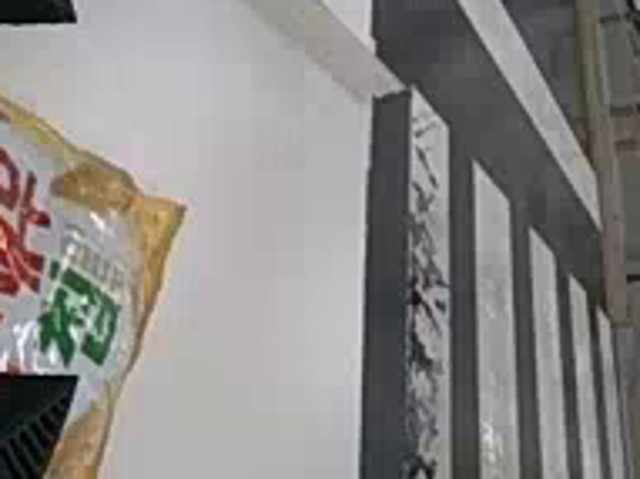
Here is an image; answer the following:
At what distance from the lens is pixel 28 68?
403 millimetres

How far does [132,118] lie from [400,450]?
7.040 feet

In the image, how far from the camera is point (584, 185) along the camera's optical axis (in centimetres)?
607.3

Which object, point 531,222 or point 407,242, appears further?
point 531,222

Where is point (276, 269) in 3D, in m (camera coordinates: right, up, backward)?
(-0.035, -0.023, -0.585)

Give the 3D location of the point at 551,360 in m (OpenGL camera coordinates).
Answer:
(1.345, -0.699, -4.267)

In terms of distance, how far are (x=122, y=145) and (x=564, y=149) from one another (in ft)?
17.998

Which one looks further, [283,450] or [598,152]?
[598,152]

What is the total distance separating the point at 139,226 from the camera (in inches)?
15.04

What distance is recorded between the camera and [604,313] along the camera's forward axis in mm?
6001

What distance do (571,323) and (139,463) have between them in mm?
4812

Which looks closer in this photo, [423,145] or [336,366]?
[336,366]

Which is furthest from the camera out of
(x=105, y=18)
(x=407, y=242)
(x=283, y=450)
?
(x=407, y=242)

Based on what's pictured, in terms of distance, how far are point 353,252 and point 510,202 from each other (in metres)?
3.446

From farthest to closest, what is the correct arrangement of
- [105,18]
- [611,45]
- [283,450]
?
1. [611,45]
2. [283,450]
3. [105,18]

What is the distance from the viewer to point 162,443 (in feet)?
1.492

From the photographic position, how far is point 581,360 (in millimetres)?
4983

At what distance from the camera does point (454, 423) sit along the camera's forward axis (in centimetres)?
287.2

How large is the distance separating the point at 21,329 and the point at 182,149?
229 millimetres

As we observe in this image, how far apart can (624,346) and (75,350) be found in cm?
672.6

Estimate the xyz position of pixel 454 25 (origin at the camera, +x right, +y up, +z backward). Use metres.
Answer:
(0.666, 1.071, -3.557)

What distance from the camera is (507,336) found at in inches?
141.71

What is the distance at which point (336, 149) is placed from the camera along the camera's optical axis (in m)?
0.700
